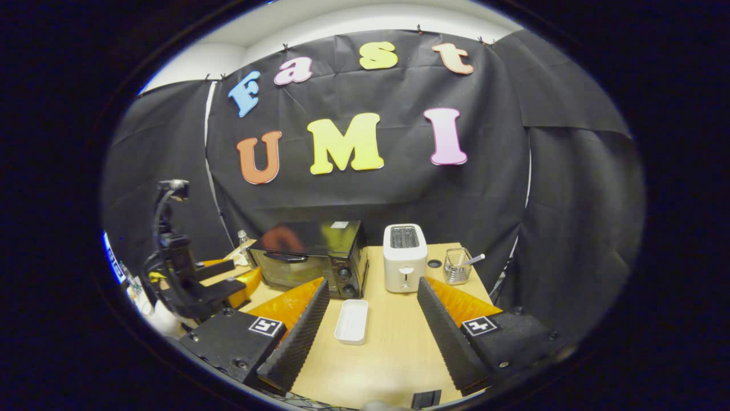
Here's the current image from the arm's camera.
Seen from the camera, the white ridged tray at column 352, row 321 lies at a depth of 40 cm.
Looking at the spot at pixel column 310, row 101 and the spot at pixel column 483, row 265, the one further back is the spot at pixel column 483, row 265.
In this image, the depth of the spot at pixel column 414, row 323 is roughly 38 cm.
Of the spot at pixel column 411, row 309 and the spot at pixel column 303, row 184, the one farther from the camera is the spot at pixel column 303, row 184.
